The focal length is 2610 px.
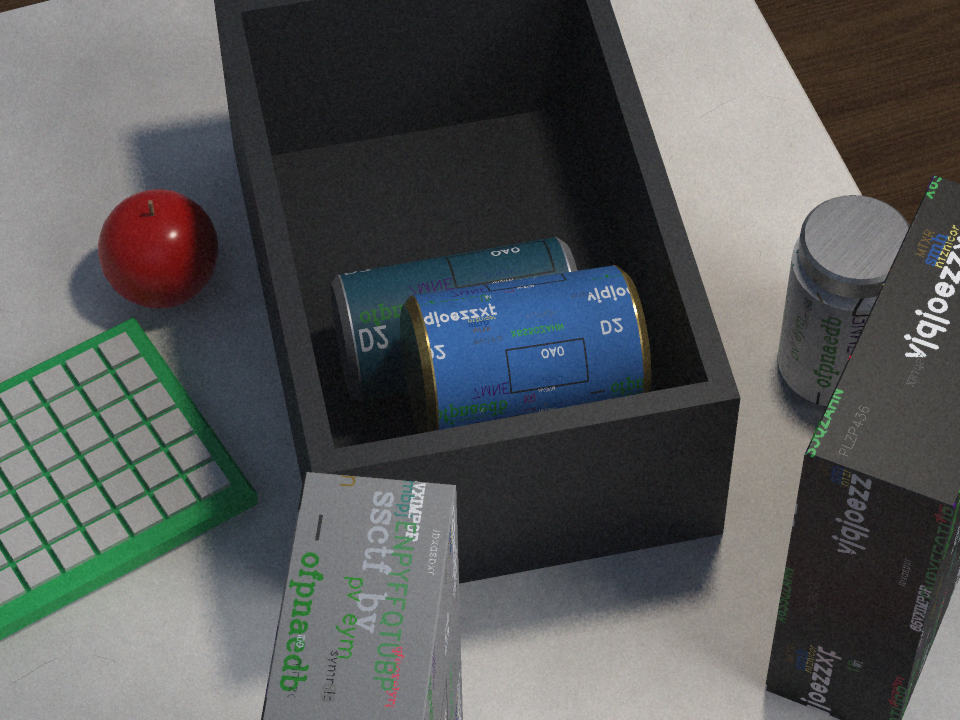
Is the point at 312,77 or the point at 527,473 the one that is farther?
the point at 312,77

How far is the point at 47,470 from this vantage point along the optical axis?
1308mm

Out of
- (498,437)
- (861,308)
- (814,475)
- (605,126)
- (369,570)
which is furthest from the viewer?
(605,126)

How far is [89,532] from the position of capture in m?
1.285

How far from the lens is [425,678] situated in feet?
3.114

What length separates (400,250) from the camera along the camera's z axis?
140.3cm

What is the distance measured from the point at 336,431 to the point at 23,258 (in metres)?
0.207

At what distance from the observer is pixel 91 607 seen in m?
1.280

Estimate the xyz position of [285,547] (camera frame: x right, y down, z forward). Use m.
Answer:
(-0.097, 0.093, 1.299)

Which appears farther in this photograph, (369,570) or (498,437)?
(498,437)

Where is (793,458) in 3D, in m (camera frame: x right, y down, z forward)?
(0.159, 0.050, 1.327)

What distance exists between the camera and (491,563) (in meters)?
1.277

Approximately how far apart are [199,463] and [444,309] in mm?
161

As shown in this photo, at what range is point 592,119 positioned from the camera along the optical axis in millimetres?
1393

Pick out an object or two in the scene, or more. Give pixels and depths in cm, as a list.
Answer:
- can (523, 347): 123.4 cm

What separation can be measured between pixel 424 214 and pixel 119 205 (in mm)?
167

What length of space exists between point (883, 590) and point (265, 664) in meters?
0.309

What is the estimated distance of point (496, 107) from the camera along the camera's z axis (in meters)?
1.449
